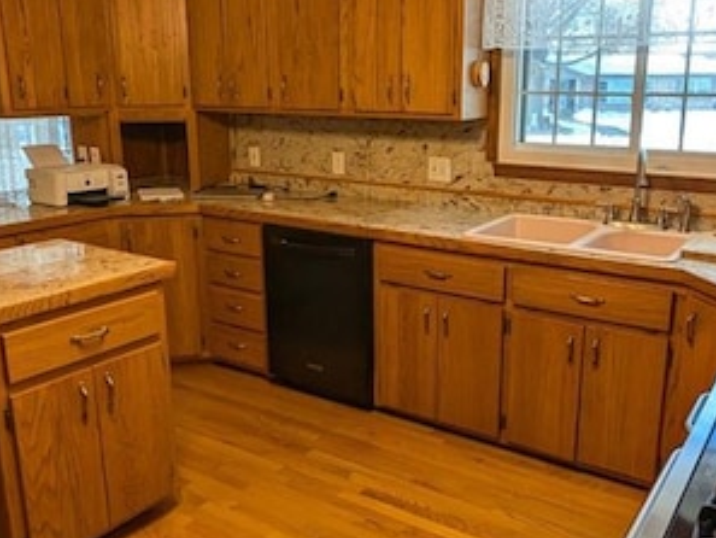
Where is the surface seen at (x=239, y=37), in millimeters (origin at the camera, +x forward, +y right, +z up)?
(3585, -590, 1165)

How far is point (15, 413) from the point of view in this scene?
199 centimetres

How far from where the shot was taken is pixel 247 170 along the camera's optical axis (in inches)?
163

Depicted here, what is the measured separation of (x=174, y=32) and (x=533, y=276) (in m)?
2.35

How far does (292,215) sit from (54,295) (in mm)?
1399

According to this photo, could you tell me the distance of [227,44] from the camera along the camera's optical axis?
3640 mm

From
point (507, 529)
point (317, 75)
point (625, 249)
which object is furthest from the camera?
point (317, 75)

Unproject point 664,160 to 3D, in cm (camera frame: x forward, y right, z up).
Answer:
(285, 124, 44)

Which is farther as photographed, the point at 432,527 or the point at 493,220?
the point at 493,220

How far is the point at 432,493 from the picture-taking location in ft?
8.50

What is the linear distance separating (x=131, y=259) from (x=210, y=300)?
1.40 m

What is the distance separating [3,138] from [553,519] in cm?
471

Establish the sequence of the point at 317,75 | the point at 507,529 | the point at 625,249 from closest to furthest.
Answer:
the point at 507,529 < the point at 625,249 < the point at 317,75

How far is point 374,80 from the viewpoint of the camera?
3213 mm

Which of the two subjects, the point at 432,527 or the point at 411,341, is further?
the point at 411,341

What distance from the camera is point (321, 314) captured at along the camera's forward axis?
10.6ft

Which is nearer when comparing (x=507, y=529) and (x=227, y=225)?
(x=507, y=529)

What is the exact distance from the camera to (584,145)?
3052 millimetres

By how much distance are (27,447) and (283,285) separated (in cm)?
150

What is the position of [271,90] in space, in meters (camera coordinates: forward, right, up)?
(3.55, -0.43, 0.89)

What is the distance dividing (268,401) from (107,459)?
1165 mm

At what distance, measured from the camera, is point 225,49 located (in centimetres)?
366

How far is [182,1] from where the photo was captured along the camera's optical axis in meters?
3.72
